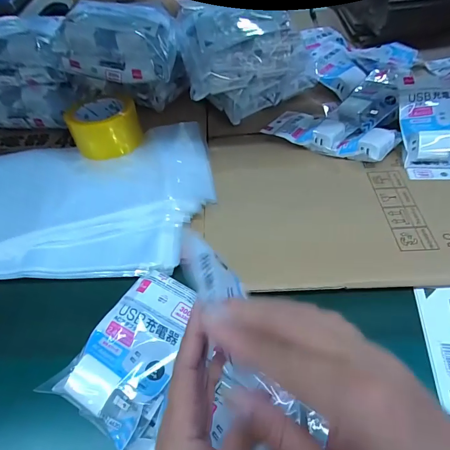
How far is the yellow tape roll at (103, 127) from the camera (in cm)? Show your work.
Opposite edges: (71, 137), (137, 115)
Physical span: about 11.3 cm
Apparent span = sqrt((137 - 71)^2 + (137 - 115)^2) = 70 px
Focal length: about 310 px
Depth = focal length * physical span / apparent span = 310 * 11.3 / 70 = 50.0 cm
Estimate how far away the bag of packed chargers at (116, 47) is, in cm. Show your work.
Opposite edges: (54, 44), (178, 51)
Physical span: about 19.8 cm
Apparent span = sqrt((178 - 54)^2 + (51 - 44)^2) = 124 px
Depth = focal length * physical span / apparent span = 310 * 19.8 / 124 = 49.5 cm
